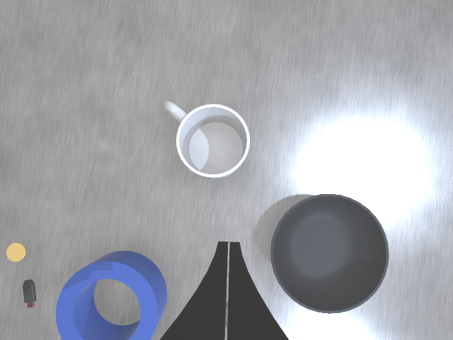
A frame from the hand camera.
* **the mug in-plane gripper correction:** 26 mm left, 51 mm up.
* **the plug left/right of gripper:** Left.
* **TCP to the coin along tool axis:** 185 mm.
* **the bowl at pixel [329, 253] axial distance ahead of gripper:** 190 mm.
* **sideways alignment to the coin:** 278 mm left.
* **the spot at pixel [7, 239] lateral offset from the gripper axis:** 291 mm left.
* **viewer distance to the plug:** 349 mm.
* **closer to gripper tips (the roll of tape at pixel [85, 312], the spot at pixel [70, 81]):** The roll of tape.
